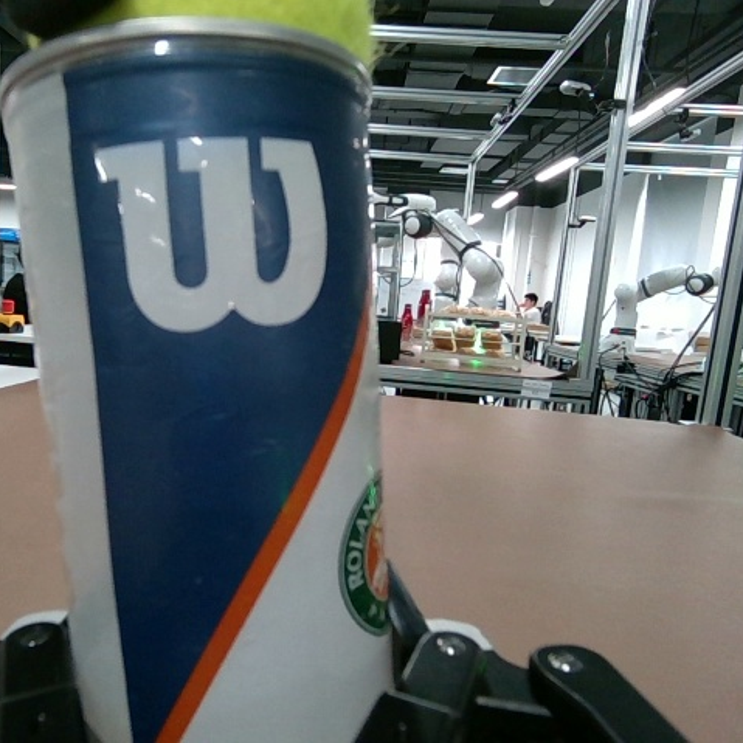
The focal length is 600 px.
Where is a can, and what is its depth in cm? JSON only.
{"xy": [190, 152], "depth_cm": 8.9}
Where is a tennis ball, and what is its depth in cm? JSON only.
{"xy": [348, 22], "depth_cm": 9.6}
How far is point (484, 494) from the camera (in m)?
0.58
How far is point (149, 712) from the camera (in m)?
0.10
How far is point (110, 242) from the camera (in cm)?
9.1
